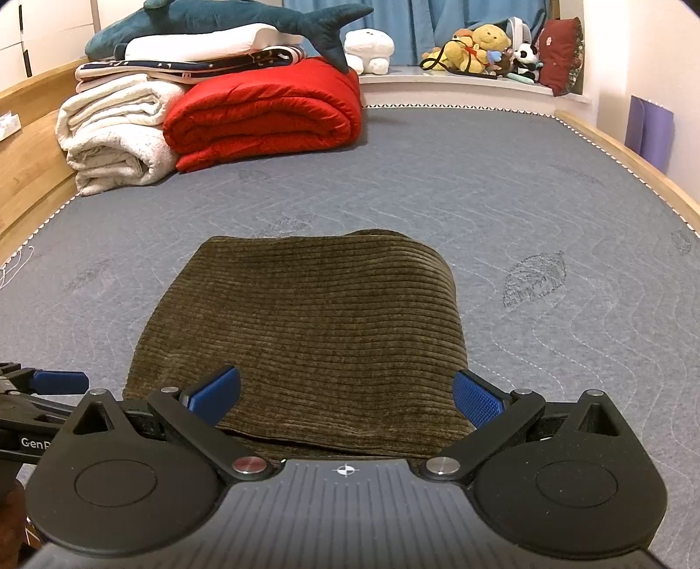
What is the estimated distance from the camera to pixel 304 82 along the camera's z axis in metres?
0.747

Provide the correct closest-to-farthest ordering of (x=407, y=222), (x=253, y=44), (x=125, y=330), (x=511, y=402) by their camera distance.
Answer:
(x=511, y=402) → (x=125, y=330) → (x=407, y=222) → (x=253, y=44)

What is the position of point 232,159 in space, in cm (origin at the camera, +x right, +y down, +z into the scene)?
(-37.2, -42.7, 93.5)

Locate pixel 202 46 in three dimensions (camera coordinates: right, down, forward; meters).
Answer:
(-0.466, -0.784, 0.741)

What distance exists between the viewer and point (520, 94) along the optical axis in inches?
43.53

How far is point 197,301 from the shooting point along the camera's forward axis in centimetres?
34.3

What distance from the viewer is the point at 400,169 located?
0.723 m

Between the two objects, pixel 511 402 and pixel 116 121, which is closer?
pixel 511 402

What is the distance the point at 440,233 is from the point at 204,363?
400mm

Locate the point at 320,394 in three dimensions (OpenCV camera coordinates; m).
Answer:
(-0.024, 0.082, 0.261)

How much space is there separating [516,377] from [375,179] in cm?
52.9

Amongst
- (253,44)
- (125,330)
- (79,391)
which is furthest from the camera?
(253,44)

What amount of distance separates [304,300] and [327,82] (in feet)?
2.492

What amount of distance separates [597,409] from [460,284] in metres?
0.361

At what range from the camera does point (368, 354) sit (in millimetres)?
274

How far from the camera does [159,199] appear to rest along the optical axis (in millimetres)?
797

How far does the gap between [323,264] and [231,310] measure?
4.31 inches

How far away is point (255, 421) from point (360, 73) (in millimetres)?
1420

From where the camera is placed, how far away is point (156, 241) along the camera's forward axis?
2.024 feet

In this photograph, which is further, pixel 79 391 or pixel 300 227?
pixel 300 227

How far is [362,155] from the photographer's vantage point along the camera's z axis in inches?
32.09

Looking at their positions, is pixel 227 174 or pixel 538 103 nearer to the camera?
pixel 227 174

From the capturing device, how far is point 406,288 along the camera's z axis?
11.77 inches
